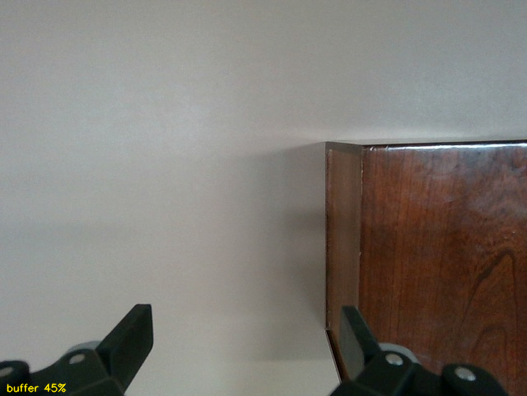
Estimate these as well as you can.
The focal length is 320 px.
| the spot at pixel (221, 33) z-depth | 50 cm |
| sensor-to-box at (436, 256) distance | 34 cm |
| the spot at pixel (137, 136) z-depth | 53 cm |
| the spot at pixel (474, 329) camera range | 36 cm |
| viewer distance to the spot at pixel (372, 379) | 9 cm |
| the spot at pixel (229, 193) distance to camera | 55 cm |
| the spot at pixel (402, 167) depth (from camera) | 32 cm |
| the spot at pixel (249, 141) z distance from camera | 53 cm |
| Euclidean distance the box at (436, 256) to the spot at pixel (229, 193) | 33 cm |
